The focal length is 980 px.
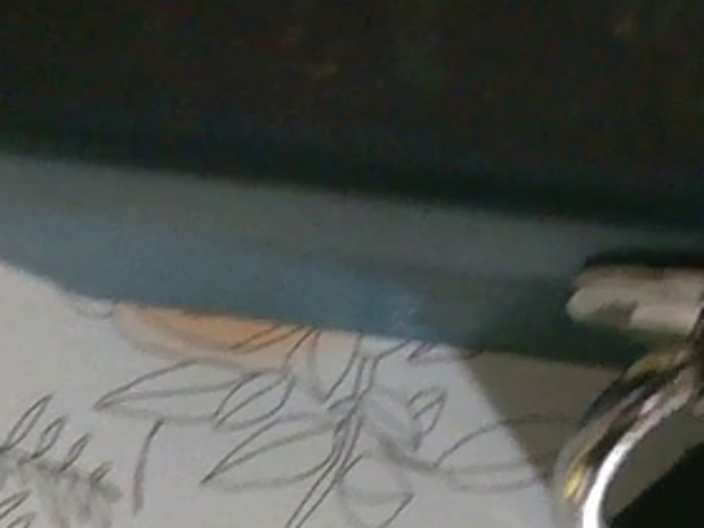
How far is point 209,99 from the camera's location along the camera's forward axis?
0.055m

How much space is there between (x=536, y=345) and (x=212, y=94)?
6.8 cm

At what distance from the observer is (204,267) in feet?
0.309

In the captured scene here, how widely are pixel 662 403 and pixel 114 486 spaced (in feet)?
0.258

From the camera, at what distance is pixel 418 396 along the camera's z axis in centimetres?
12.4

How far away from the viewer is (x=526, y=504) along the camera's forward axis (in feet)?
0.389

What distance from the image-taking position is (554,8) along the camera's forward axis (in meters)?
0.053

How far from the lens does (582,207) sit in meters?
0.051

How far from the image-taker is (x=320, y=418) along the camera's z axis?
0.126m

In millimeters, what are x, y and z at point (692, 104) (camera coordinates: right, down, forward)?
(18, -8, 50)

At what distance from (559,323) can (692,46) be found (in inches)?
1.97

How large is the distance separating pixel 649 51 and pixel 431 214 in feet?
0.047

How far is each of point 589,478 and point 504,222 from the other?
3.4cm

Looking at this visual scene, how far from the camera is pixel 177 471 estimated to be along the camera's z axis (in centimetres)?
12.8

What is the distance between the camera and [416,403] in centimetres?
12.4

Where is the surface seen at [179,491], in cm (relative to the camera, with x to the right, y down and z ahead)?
(-2.2, 2.9, 12.7)

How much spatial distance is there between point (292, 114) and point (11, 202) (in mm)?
25

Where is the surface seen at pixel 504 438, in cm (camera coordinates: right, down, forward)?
(1.9, 2.2, 12.1)
